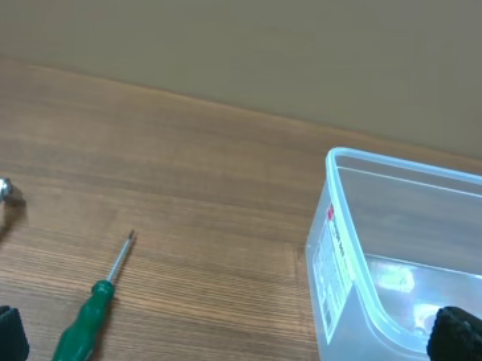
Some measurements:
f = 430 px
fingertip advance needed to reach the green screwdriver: 4 in.
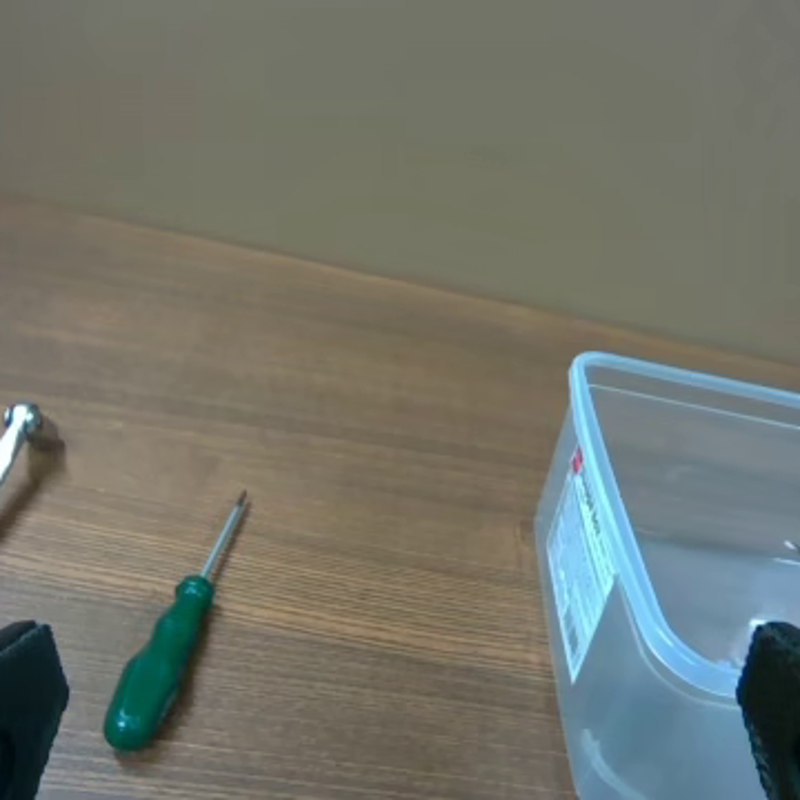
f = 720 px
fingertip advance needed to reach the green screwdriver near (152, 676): 4 in.
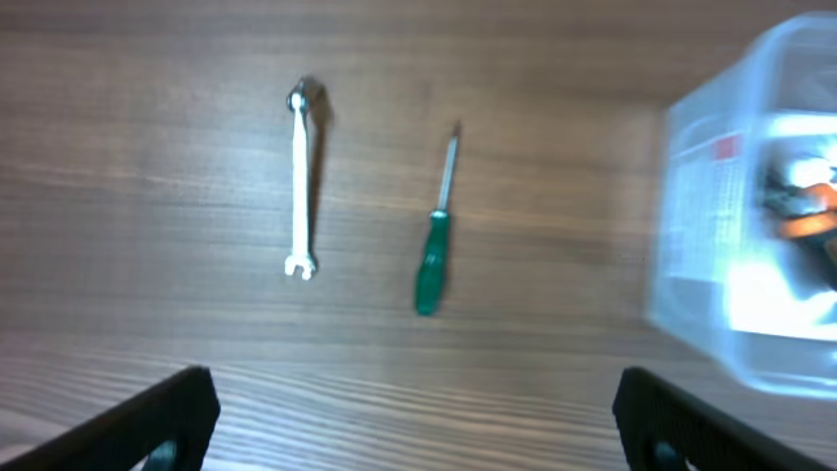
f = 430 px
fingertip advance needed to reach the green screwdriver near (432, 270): 7 in.
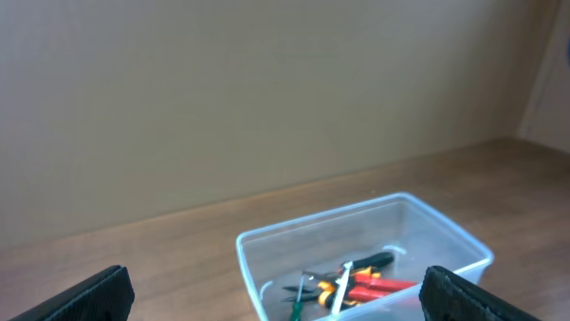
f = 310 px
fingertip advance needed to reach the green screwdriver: 9 in.
